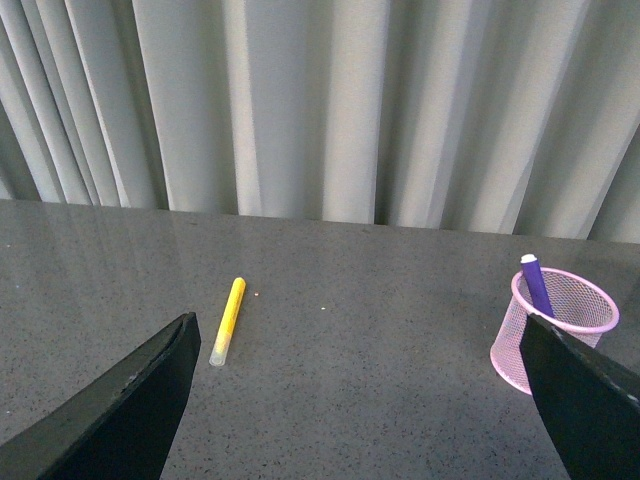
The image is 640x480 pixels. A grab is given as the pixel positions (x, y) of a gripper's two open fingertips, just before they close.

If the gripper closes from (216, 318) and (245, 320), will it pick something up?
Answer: Yes

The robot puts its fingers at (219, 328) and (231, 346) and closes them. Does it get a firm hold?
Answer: No

